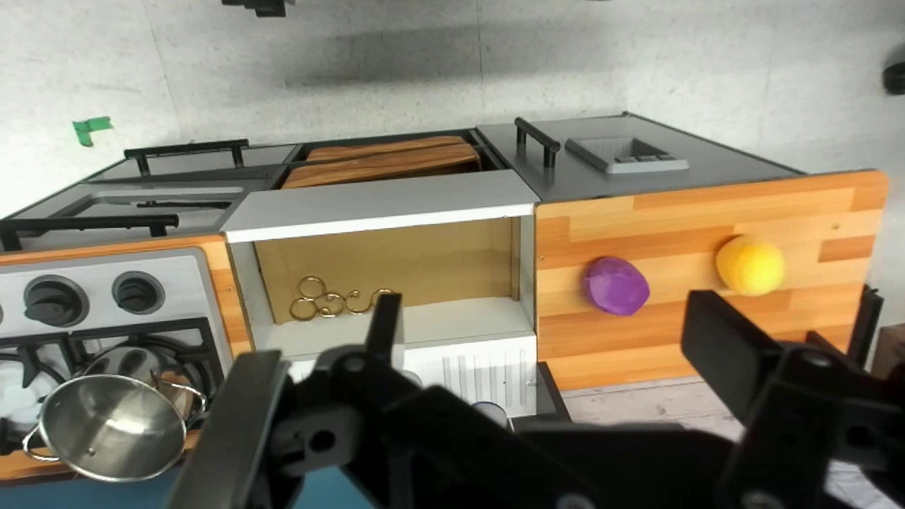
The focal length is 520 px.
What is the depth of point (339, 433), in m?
0.12
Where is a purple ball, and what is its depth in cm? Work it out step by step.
Location: (617, 288)
Edges: (592, 263), (637, 309)
Apparent span = √((637 - 592)² + (309 - 263)²) = 64 px
Physical span ≈ 6.8 cm
Distance = focal length · physical span / apparent span = 520 · 6.8 / 64 = 55.2 cm
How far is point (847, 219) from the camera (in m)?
0.57
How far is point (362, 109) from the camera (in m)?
1.05
